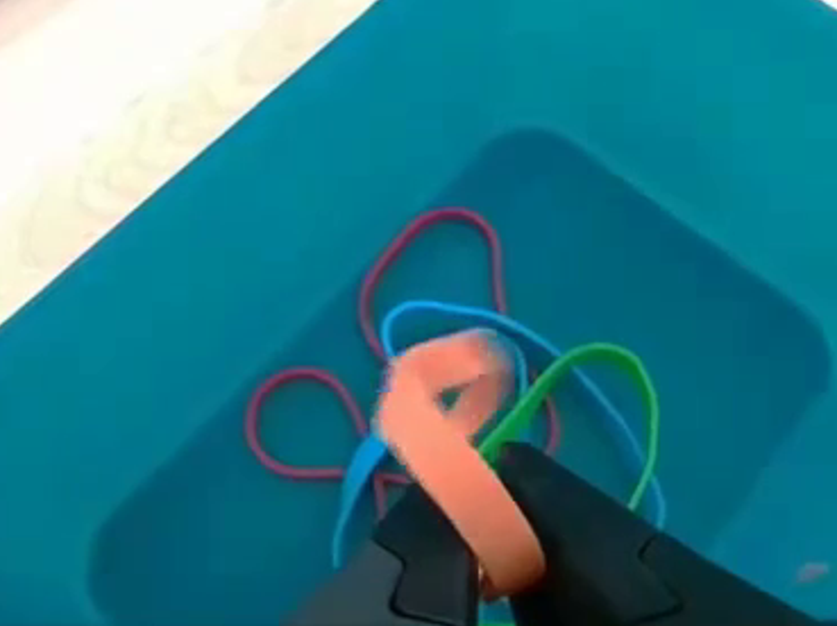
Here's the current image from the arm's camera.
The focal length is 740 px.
Input: Sideways move to line up with the small shallow teal-blue plastic bin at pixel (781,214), please.
Output: Right 7.6 cm
Input: How far is the small shallow teal-blue plastic bin beyond where the jaws currently end, along the gripper axis?
Output: 7.3 cm
Input: Compute the up-down displacement of the small shallow teal-blue plastic bin from the gripper's pointing axis in the tool frame.
Output: Up 2.4 cm
